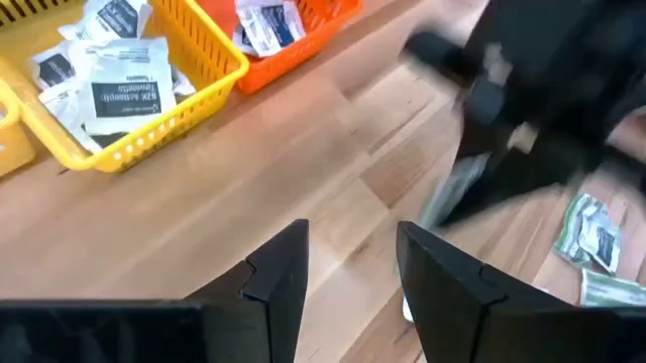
- With axes x right, y down, z forward, give the vector in inches that goes from the camera to the packet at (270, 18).
= (-1.8, -5.3, 10.5)
